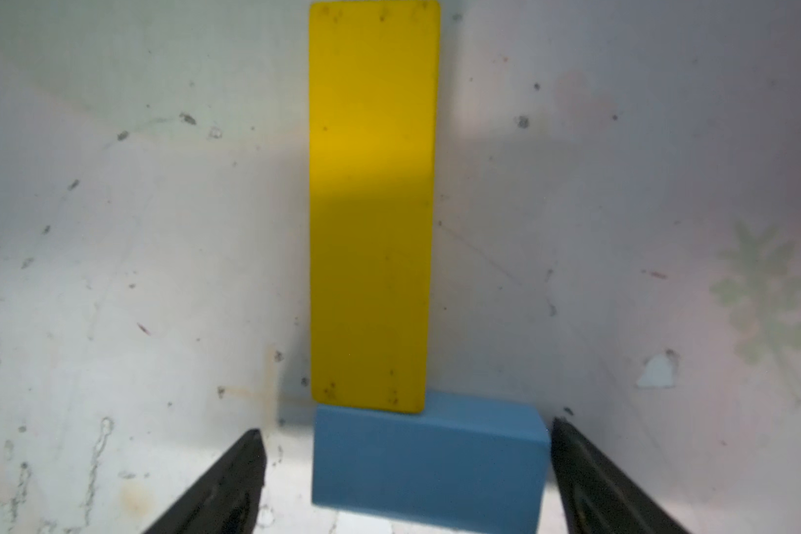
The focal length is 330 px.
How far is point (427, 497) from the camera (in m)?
0.084
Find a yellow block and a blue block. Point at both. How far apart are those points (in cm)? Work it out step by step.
Yellow block: at (373, 201), depth ≈ 7.6 cm
Blue block: at (429, 460), depth ≈ 8.3 cm
Difference across the image ≈ 6.1 cm
Depth difference = 8.3 − 7.6 = 0.7 cm
Total distance = √(difference across the image² + depth difference²) = √(6.1² + 0.7²) = 6.1 cm
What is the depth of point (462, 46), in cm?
8.4
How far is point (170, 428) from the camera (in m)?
0.109
